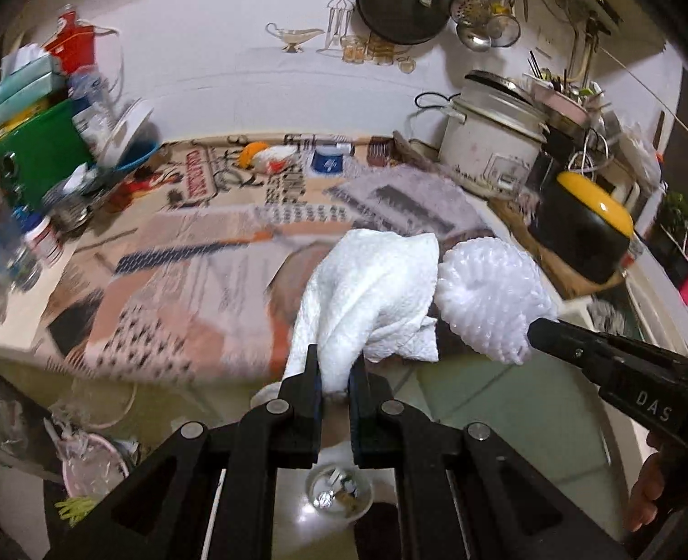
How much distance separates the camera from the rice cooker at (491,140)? 47.1 centimeters
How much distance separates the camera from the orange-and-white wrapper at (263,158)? 46.6 centimeters
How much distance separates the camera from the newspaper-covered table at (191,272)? 30.9 centimeters
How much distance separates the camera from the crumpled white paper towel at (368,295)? 10.2 centimeters
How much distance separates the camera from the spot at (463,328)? 13.5 centimeters
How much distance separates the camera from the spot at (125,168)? 39.3 centimeters
